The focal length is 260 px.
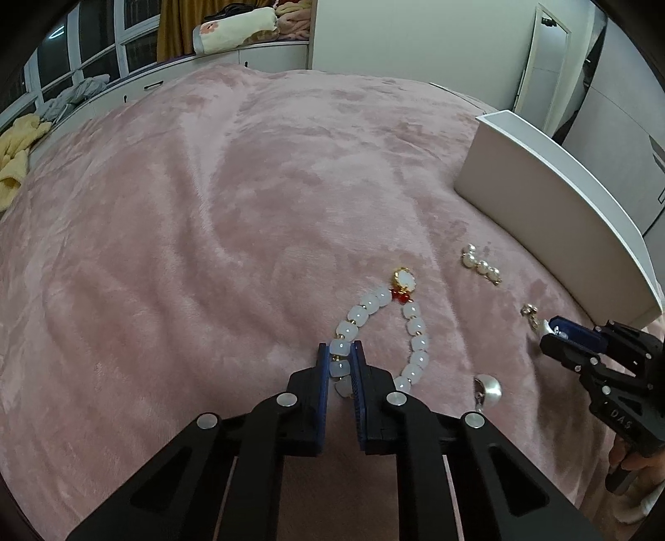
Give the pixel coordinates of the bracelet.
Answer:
(385,333)

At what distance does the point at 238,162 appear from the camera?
0.201m

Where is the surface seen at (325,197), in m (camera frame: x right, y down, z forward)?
(-0.007, -0.067, 0.184)

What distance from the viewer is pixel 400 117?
0.333 m

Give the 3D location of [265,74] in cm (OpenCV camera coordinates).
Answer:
(-16.4, -50.1, 43.0)

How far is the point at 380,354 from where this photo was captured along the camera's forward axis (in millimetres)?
131

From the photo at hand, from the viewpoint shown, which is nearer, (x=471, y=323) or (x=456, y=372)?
(x=456, y=372)

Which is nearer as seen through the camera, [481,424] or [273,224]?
[481,424]

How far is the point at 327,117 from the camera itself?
0.273 metres

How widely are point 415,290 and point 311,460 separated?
0.119 m

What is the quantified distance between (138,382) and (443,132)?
47.0 cm

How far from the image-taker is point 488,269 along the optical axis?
0.183 m

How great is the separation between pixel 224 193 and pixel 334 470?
194 mm

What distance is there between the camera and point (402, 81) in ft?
1.635

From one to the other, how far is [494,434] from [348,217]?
159 millimetres

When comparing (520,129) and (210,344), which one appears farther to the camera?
(520,129)

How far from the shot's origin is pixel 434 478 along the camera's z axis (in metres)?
0.045

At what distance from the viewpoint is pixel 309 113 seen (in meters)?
0.271
